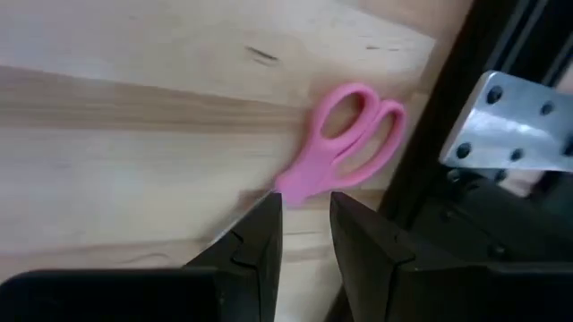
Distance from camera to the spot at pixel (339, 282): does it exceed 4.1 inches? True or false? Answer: True.
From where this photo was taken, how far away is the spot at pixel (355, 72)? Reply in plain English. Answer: Estimated at 5.7 inches.
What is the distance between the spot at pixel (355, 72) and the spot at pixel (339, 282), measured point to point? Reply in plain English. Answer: Somewhere around 6.3 inches.
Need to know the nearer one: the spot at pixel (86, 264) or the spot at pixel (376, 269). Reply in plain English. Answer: Going with the spot at pixel (376, 269).
